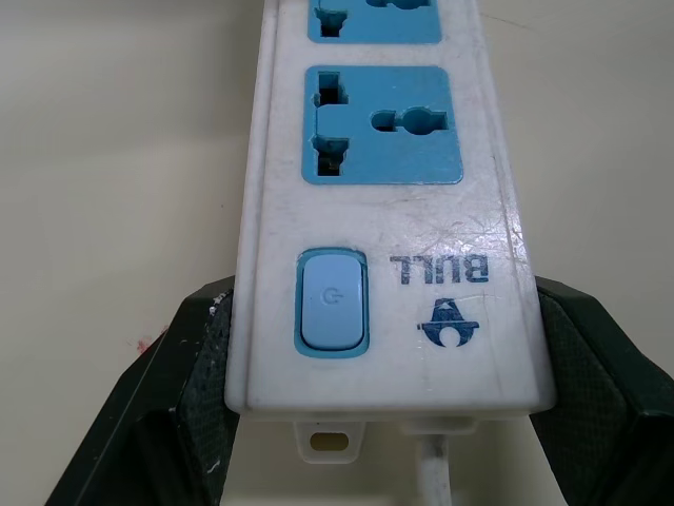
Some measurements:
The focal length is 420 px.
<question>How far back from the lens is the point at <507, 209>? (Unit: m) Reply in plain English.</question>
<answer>0.08 m.</answer>
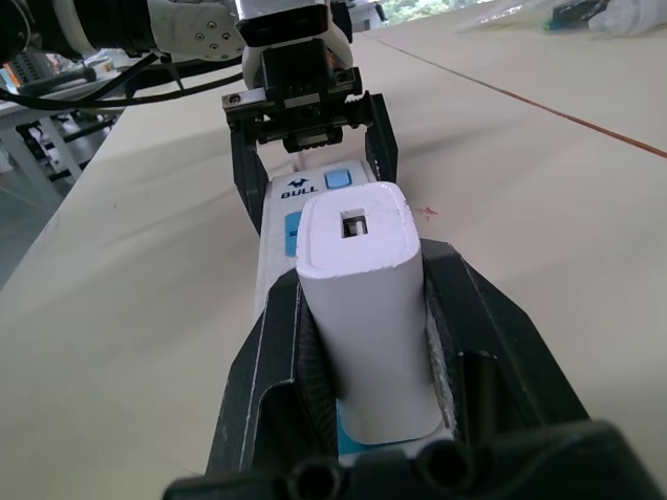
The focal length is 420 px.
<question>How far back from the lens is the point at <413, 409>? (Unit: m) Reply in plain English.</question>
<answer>0.08 m.</answer>
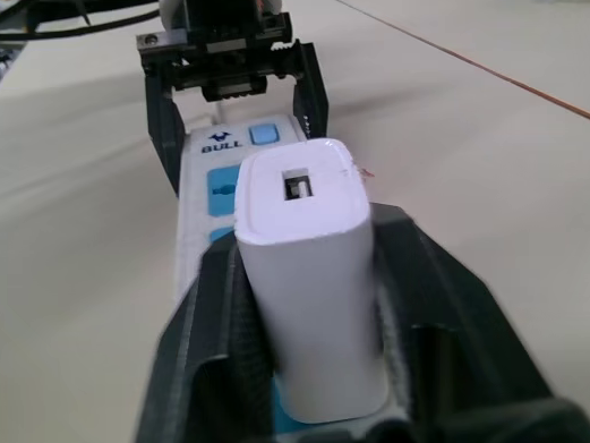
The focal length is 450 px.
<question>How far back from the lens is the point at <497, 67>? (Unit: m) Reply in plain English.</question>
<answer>0.30 m.</answer>
